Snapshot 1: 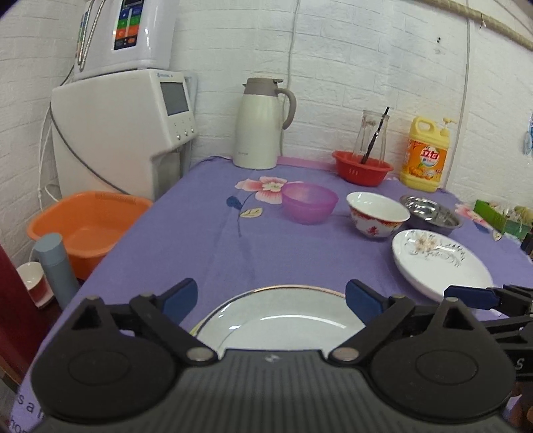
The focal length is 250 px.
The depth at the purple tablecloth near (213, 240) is 0.34 m.
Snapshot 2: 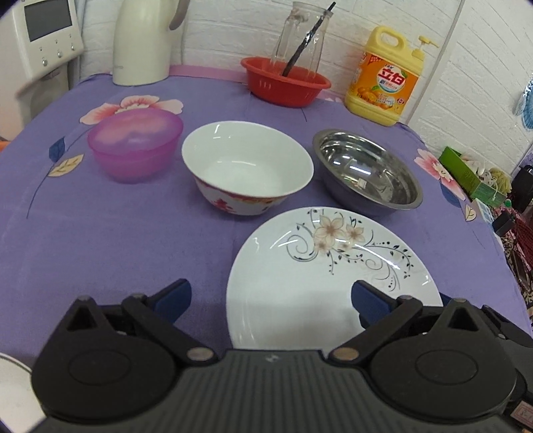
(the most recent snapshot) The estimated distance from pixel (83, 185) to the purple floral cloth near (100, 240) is 0.08 m.
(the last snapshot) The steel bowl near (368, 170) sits 0.30 m from the camera.
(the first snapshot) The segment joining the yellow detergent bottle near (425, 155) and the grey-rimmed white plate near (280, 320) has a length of 0.72 m.
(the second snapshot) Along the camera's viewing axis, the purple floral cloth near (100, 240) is 0.17 m out.
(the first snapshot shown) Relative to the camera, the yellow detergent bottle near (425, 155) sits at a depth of 0.67 m.
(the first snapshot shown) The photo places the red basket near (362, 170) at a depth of 0.62 m.
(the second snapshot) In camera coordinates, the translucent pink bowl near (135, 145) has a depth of 0.25 m.
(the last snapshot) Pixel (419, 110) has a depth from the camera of 0.62 m.
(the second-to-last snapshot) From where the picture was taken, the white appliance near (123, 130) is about 0.52 m away.
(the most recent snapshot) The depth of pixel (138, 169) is 0.20 m.
